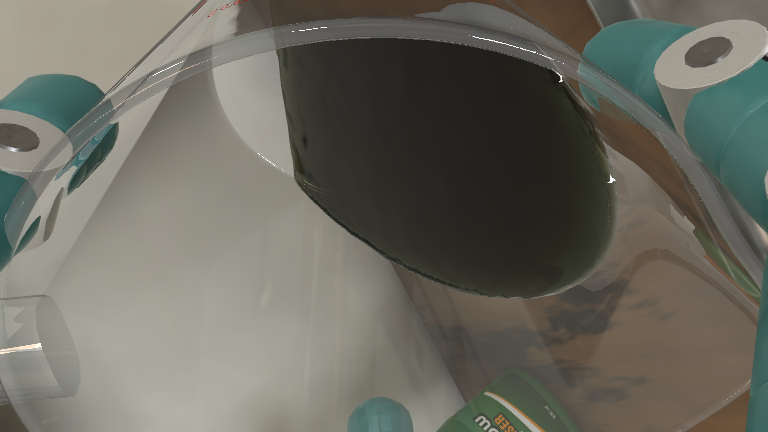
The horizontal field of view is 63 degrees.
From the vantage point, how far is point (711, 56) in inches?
3.65

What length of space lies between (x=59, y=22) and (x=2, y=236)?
47.4cm

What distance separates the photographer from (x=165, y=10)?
0.528 metres

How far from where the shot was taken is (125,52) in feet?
1.649

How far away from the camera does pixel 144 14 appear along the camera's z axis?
51.8 centimetres

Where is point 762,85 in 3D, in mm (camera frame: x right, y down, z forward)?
(50, -17, 83)

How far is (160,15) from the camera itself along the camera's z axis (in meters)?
0.524

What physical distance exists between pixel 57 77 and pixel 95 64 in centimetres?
42.6

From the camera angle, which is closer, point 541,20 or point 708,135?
point 708,135

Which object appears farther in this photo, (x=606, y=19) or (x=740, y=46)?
(x=606, y=19)

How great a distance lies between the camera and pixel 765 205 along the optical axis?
0.076m

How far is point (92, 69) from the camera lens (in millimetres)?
487

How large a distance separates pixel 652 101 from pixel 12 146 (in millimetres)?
99

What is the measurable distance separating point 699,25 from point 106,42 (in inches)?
16.82

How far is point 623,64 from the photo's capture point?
0.106 meters

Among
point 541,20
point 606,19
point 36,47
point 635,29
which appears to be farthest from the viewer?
point 36,47

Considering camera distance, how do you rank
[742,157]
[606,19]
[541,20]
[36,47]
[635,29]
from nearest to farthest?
[742,157], [635,29], [606,19], [541,20], [36,47]

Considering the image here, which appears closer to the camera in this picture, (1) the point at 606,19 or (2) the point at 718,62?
(2) the point at 718,62

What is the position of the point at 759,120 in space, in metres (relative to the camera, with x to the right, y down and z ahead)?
(0.048, -0.012, 0.079)

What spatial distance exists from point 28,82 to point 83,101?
0.010m

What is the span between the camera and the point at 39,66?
469 millimetres

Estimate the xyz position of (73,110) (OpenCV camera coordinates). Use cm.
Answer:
(-5.2, -1.8, 10.4)
